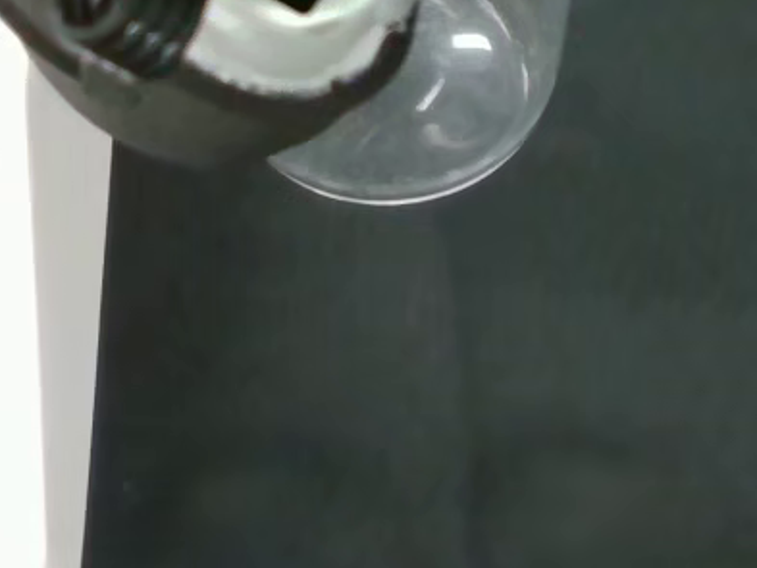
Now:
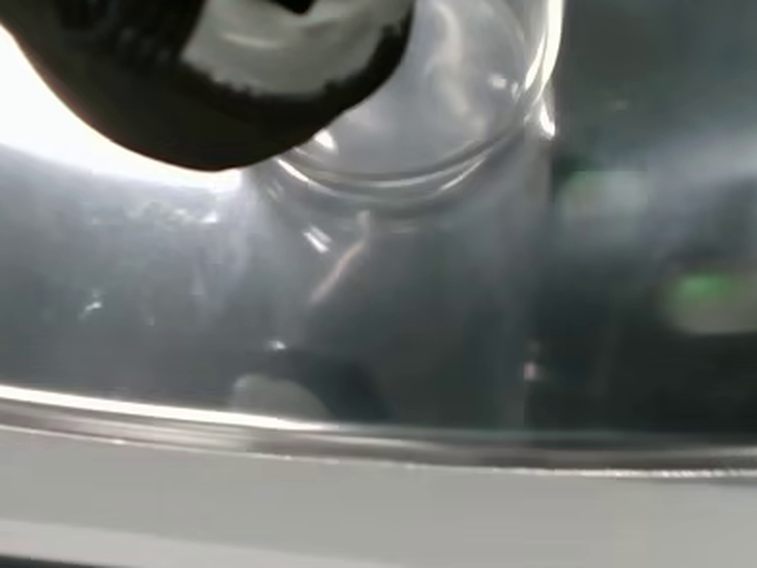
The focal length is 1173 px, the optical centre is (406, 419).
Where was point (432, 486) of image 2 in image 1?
out of view
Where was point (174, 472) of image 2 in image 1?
out of view
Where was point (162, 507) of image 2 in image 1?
out of view
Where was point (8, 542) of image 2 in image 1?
out of view
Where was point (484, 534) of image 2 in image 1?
out of view
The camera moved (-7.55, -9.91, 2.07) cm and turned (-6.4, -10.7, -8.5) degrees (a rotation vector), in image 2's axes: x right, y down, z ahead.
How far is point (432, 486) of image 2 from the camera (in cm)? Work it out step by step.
Same point in image 1: out of view, so can't triangulate
Depth ≈ 16.6 cm
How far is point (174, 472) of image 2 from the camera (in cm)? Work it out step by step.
Same point in image 1: out of view, so can't triangulate
Depth ≈ 16.9 cm
